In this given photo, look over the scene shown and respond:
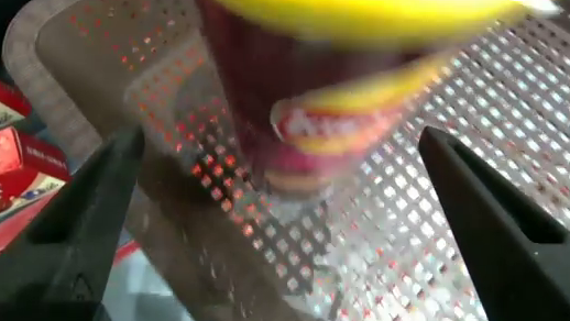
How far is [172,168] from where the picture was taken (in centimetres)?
23.4

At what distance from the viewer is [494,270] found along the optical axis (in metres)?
0.09

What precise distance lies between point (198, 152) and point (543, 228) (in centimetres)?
19.3

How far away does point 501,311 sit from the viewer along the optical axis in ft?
0.29

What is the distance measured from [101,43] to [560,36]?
0.31 metres

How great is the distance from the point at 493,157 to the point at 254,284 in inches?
6.94

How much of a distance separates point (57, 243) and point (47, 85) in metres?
0.14

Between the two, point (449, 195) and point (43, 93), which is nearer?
point (449, 195)

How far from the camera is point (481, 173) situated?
102mm

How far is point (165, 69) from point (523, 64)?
25.3 centimetres

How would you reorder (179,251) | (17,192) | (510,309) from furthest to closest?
(17,192) → (179,251) → (510,309)

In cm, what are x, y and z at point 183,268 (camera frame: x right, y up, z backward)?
(-4.4, -4.7, -15.7)

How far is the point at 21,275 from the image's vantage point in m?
0.06

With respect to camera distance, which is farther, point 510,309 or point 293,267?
point 293,267

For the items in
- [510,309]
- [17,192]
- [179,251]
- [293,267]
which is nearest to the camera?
[510,309]

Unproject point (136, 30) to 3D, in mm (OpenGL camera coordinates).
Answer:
(-91, 81, -217)

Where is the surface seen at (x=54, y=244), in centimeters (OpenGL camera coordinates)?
(-4.7, -1.7, -7.1)

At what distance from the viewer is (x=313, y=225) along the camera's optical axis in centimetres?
23.2

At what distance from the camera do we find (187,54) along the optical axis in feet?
0.81

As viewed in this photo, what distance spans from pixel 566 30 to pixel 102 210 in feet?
1.05

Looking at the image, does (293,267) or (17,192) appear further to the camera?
(17,192)

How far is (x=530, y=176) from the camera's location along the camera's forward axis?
245 mm

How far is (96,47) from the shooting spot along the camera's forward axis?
20.3 centimetres
